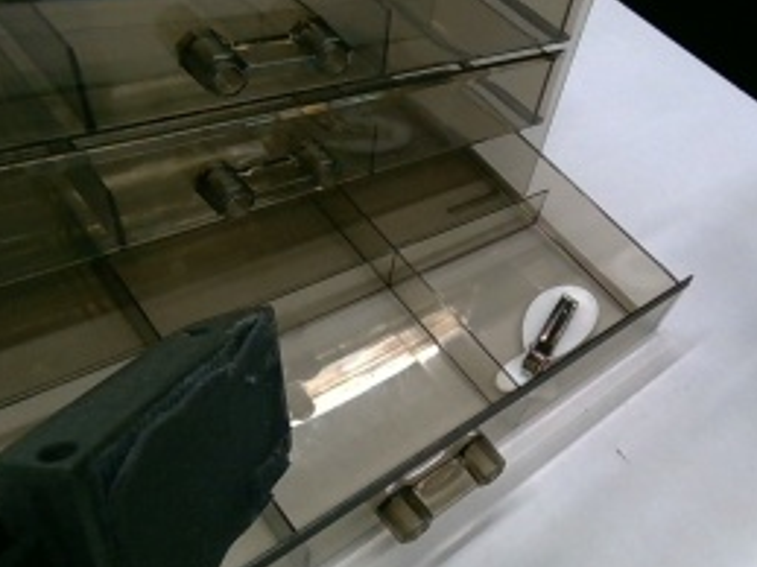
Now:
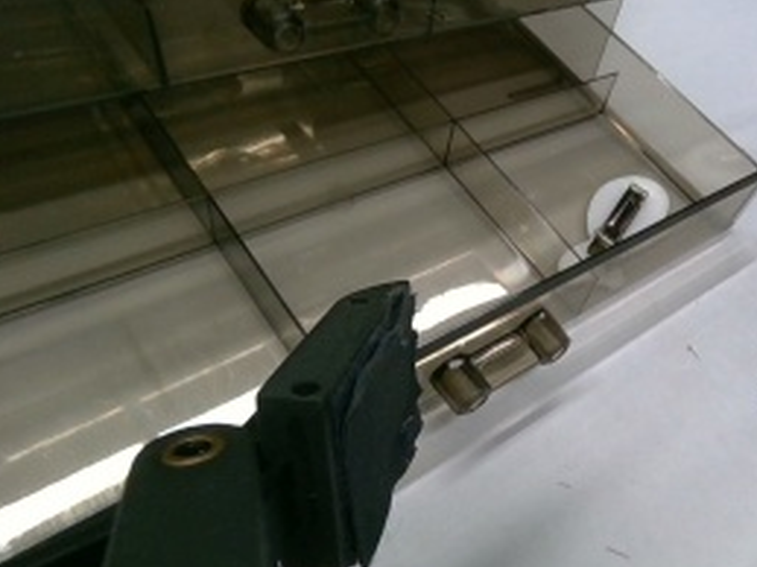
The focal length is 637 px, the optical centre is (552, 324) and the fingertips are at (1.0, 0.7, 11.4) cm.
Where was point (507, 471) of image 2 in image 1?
out of view
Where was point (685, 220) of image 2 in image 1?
[614, 336]
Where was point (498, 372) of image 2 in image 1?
[438, 498]
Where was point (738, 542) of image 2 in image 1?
out of view
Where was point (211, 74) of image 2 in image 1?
[165, 234]
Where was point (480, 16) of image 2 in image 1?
[418, 155]
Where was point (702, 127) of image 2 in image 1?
[623, 240]
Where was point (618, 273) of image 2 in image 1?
[552, 386]
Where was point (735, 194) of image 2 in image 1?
[658, 306]
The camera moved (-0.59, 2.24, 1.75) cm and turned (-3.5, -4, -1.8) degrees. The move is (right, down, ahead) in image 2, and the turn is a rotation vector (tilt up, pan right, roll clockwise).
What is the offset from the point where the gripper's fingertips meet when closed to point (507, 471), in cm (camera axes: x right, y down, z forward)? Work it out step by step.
In image 1: out of view, so can't triangulate
Depth by eye ≈ 15.1 cm
Right of the camera = (x - centre x) * depth / focal length = (507 - 552) * 15.1 / 637 = -1.1 cm
Down from the camera = (y - centre y) * depth / focal length = (471 - 324) * 15.1 / 637 = 3.5 cm
From the fingertips = (right, down, depth) - fingertips = (-1.1, 3.5, 15.1) - (1.0, 0.7, 11.4) = (-2.1, 2.8, 3.7) cm
Is that point where the fingertips would close? no
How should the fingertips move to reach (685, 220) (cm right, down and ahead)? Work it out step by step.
In image 1: (614, 336)
Lens distortion: small
Corrected for the turn = (614, 336) rotated by (3.5, 4, 1.8) degrees = (660, 300)
Disparity in y = 300 - 220 = 80 px
Pixels from centre = 300 - 324 = -24 px
Depth = (focal length * move down - pixels from centre * move ahead) / disparity = (637 * 2.24 - (-24) * 1.75) / 80 = (1426.88 - (-42)) / 80 = 1468.88 / 80 = 18.4 cm
Right of the camera = (x - centre x) * depth / focal length = (685 - 552) * 18.4 / 637 = 3.8 cm
Down from the camera = (y - centre y) * depth / focal length = (220 - 324) * 18.4 / 637 = -3.0 cm
From the fingertips = (right, down, depth) - fingertips = (3.8, -3.0, 18.4) - (1.0, 0.7, 11.4) = (2.8, -3.7, 7.0) cm
Is that point where the fingertips would close? no
